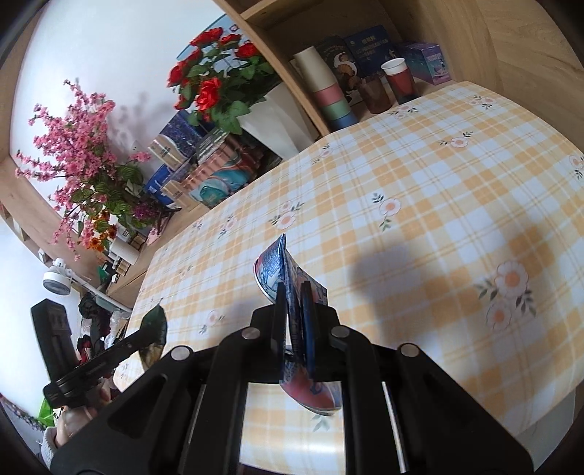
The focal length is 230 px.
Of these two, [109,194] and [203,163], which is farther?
[109,194]

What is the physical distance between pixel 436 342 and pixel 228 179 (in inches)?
23.20

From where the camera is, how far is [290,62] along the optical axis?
0.40 meters

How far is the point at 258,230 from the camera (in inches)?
16.34

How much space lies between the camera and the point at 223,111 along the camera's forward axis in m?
0.43

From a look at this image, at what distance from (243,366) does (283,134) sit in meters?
0.53

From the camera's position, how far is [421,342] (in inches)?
6.19

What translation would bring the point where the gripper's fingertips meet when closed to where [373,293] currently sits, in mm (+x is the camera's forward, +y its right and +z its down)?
(87, 82, 25)

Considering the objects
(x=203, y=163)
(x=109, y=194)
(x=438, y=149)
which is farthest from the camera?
(x=109, y=194)

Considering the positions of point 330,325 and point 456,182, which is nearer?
point 330,325

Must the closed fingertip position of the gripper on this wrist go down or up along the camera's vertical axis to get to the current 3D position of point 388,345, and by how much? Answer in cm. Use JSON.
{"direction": "down", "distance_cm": 6.5}

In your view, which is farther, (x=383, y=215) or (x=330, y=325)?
(x=383, y=215)

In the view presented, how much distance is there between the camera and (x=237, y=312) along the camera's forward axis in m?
0.32

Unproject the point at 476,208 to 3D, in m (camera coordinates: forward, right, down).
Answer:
(0.190, 0.206, -0.029)

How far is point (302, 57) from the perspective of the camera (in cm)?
38.0

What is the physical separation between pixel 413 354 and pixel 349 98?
700 mm

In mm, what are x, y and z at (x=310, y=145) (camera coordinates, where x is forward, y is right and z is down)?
(507, 43, -210)

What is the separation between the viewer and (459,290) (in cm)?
16.1

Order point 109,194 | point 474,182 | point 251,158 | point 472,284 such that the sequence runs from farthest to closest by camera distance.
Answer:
point 109,194
point 251,158
point 474,182
point 472,284

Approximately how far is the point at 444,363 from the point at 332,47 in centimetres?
72.0

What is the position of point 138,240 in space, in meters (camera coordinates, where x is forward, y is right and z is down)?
(1.195, -0.990, 0.038)

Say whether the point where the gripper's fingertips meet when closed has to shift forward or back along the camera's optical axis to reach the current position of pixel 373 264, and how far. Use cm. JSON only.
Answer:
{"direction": "forward", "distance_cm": 10.7}

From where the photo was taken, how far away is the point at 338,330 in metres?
0.08

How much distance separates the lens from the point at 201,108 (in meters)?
0.39

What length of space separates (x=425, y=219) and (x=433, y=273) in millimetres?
71

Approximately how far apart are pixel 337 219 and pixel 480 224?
195mm

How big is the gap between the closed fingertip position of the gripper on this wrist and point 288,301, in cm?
2.7
